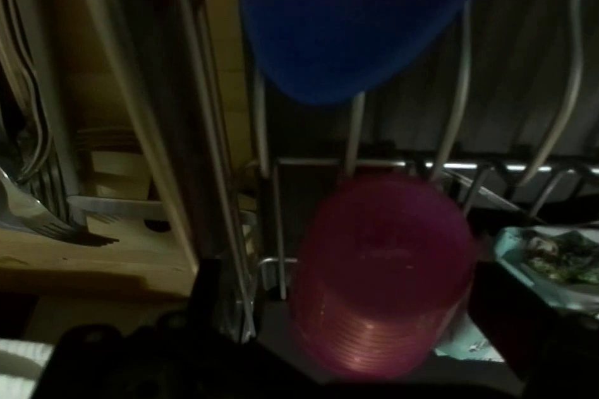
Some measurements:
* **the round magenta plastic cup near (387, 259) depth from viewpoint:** 16 cm.
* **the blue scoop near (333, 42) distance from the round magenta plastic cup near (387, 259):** 7 cm.
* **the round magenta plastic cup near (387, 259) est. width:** 6 cm.
